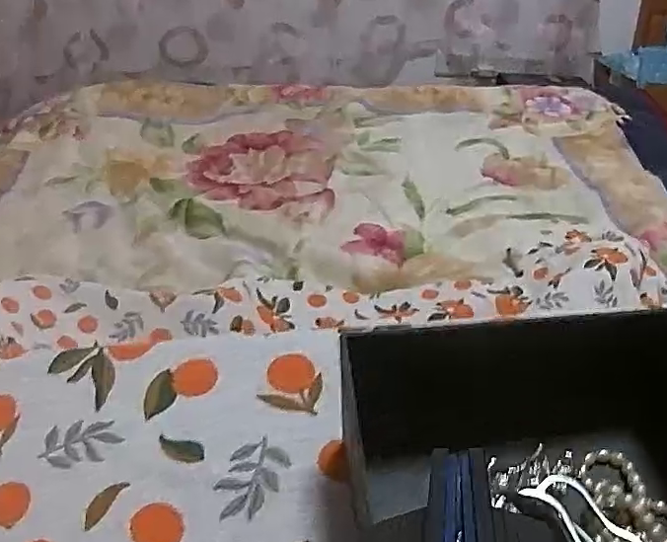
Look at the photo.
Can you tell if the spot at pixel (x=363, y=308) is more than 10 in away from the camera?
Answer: yes
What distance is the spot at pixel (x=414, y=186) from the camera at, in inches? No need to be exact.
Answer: 39 in
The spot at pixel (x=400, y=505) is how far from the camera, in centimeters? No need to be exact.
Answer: 21 cm
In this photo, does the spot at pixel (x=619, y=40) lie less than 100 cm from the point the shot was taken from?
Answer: no
